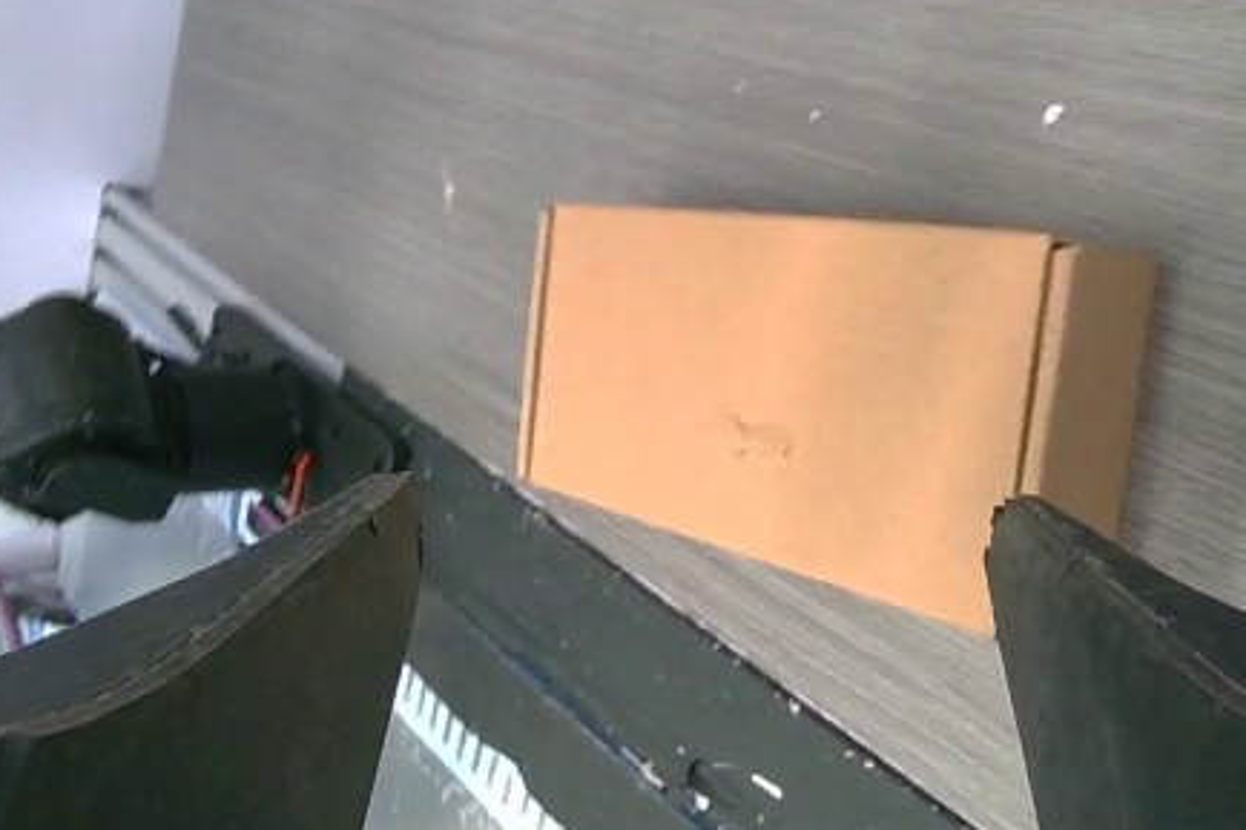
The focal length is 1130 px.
36 millimeters wide hole, the box pass or not
[A] Yes [B] No
B
Tell me how far into the scene the box sits, measured from the camera.
[A] 284 millimeters [B] 139 millimeters
A
